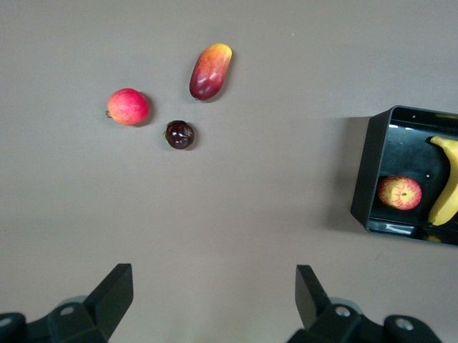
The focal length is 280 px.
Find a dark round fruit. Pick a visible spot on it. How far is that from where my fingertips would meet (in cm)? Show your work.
Where the fingertips would meet: pixel (213, 279), depth ≈ 16.4 cm
Dark round fruit: pixel (179, 133), depth ≈ 56.4 cm
Ahead = object depth − fingertip depth = 56.4 − 16.4 = 40.0 cm
Right of the fingertips ≈ -9.5 cm
Down from the fingertips ≈ -14.5 cm
Distance = √(ahead² + right² + down²) = √(40.0² + (-9.5)² + (-14.5)²) = 43.6 cm
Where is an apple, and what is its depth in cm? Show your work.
Location: (399, 192)
Edge pixels: (394, 207), (404, 176)
Size in the image = √((404 − 394)² + (207 − 176)²) = 33 px
True size ≈ 6.4 cm
Depth = focal length × true size / size in the image = 280 × 6.4 / 33 = 54.3 cm
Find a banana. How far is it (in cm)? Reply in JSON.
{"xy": [444, 209], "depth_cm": 56.8}
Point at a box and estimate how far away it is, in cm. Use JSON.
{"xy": [398, 146], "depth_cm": 59.6}
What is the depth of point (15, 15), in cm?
60.0
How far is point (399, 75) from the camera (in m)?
0.58
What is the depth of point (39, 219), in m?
0.65
